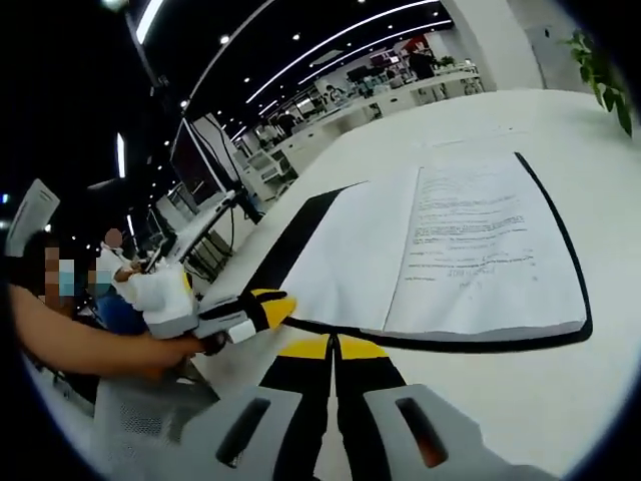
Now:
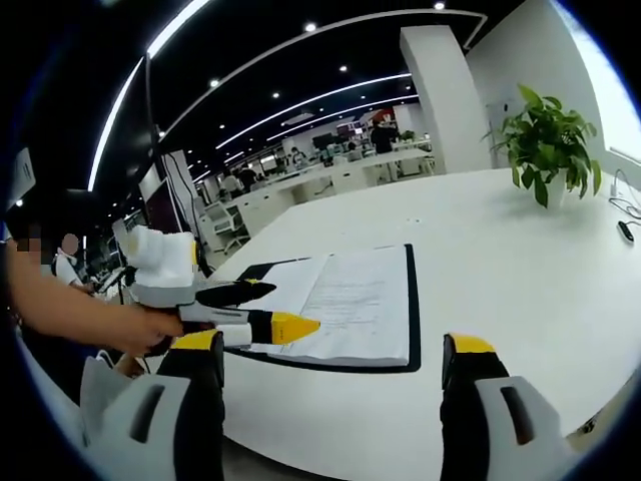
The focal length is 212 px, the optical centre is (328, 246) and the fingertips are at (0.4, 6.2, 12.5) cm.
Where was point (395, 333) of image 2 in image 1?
[564, 276]
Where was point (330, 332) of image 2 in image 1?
[466, 281]
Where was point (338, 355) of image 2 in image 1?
[493, 325]
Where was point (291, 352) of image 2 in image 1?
[405, 324]
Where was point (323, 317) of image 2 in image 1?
[445, 255]
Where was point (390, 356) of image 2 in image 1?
[571, 319]
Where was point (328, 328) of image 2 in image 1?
[460, 274]
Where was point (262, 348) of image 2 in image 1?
[350, 320]
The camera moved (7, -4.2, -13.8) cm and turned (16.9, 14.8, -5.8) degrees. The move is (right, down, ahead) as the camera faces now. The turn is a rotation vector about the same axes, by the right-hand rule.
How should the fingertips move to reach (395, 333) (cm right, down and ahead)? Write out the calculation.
In image 1: (564, 276)
Lens distortion: too large to triangulate
Estimated depth ≈ 25.6 cm
Right of the camera ≈ 8.8 cm
Down from the camera ≈ 11.6 cm
From the fingertips = (right, down, depth) - fingertips = (8.8, 11.6, 25.6) - (0.4, 6.2, 12.5) = (8.4, 5.4, 13.1) cm
Would the fingertips close on that exact spot? no
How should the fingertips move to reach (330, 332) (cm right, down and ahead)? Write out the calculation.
In image 1: (466, 281)
Lens distortion: too large to triangulate
Estimated depth ≈ 29.6 cm
Right of the camera ≈ 0.2 cm
Down from the camera ≈ 12.7 cm
From the fingertips = (right, down, depth) - fingertips = (0.2, 12.7, 29.6) - (0.4, 6.2, 12.5) = (-0.2, 6.5, 17.1) cm
Would the fingertips close on that exact spot? no
